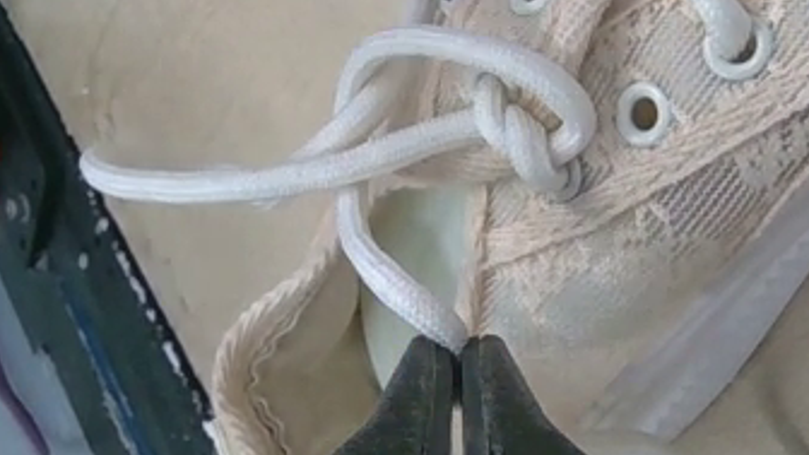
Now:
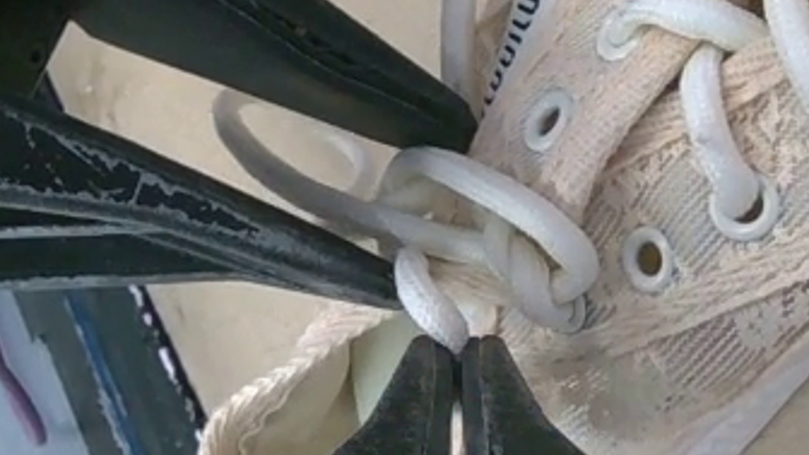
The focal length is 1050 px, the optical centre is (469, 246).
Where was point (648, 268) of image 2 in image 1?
[643, 123]
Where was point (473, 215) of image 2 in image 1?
[462, 87]
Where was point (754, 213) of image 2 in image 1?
[748, 52]
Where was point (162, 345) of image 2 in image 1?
[166, 339]
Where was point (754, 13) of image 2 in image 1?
out of view
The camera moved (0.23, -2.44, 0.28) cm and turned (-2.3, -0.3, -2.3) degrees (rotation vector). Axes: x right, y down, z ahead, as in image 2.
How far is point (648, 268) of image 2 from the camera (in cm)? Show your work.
Match in image 1: (643, 123)
Lens distortion: small
Without the rotation = (643, 123) rotated by (2.3, 0.3, 2.3) degrees = (655, 87)
Parallax in y = 87 - 268 = -181 px
Pixels from centre = 87 - 246 = -159 px
Depth = (focal length × move down - pixels from centre × move ahead) / parallax = (1050 × (-2.44) - (-159) × 0.28) / (-181) = (-2562 - (-44.52)) / (-181) = -2517.48 / (-181) = 13.9 cm
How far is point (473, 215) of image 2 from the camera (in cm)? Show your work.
Match in image 1: (462, 87)
Lens distortion: small
Without the rotation = (462, 87) rotated by (2.3, 0.3, 2.3) degrees = (475, 44)
Parallax in y = 44 - 215 = -171 px
Pixels from centre = 44 - 246 = -202 px
Depth = (focal length × move down - pixels from centre × move ahead) / parallax = (1050 × (-2.44) - (-202) × 0.28) / (-171) = (-2562 - (-56.56)) / (-171) = -2505.44 / (-171) = 14.7 cm
